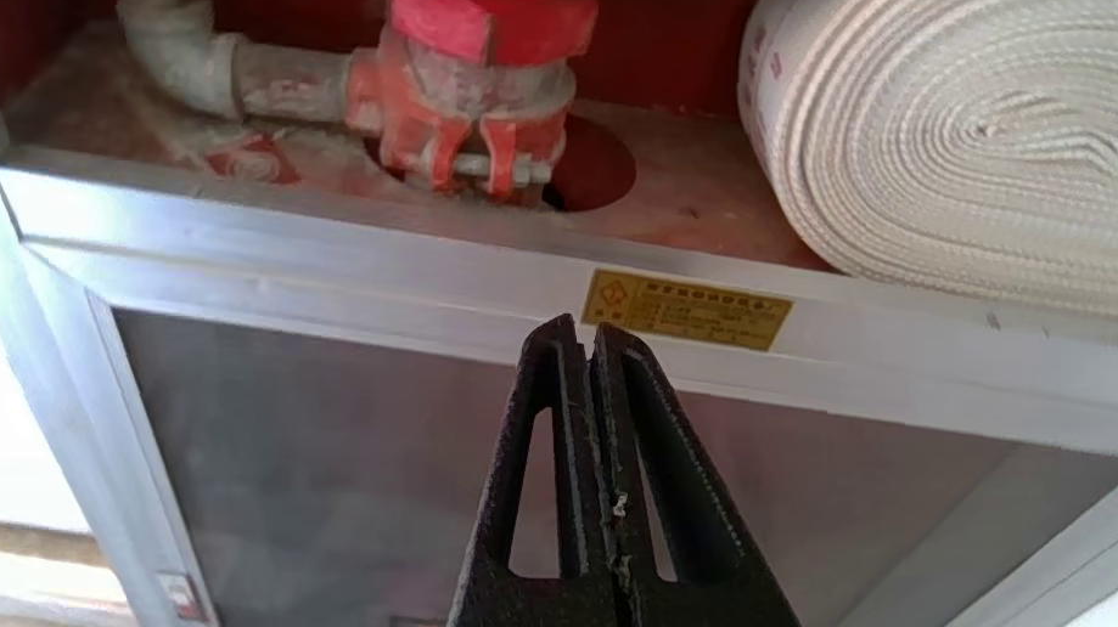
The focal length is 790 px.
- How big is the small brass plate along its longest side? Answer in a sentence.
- The maximum extent of the small brass plate is roughly 0.096 meters.
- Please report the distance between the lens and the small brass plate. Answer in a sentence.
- The camera's distance to the small brass plate comes out to 0.370 meters.
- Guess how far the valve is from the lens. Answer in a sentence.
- From the viewpoint of this photo, the valve is 0.329 meters away.
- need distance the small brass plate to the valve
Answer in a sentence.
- The real-world distance between the small brass plate and the valve is approximately 0.152 meters.
